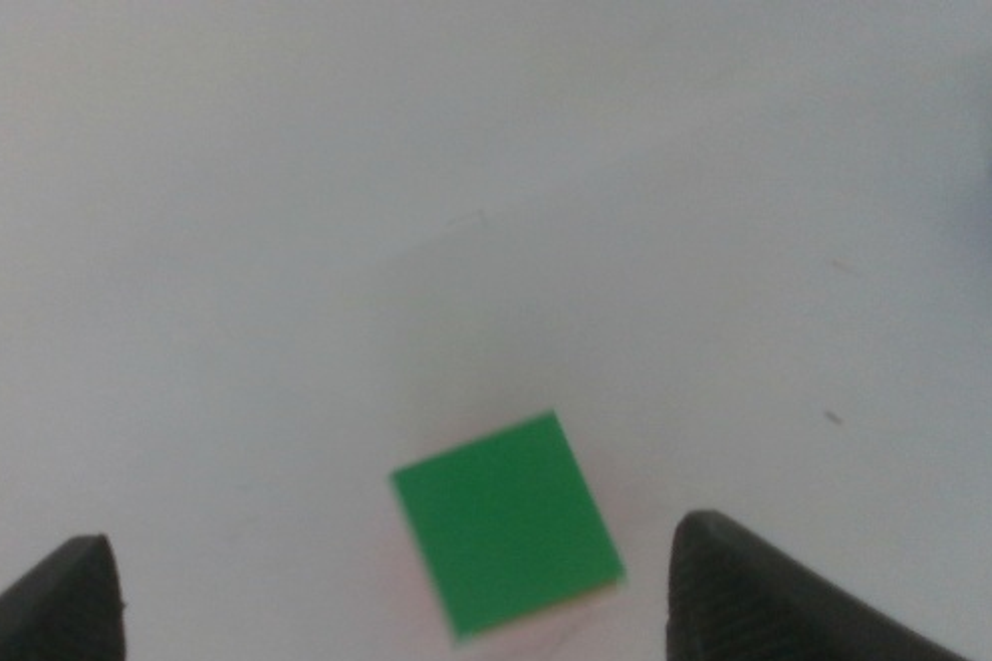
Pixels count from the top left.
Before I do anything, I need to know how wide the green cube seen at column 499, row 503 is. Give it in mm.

around 47mm

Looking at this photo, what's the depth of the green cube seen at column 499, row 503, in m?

around 0.237m

